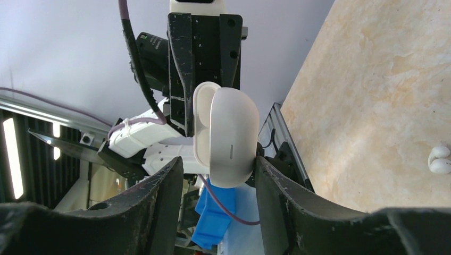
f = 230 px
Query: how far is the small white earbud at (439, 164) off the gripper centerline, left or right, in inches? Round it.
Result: right: 8
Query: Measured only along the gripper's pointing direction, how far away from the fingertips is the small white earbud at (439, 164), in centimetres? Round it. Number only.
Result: 3
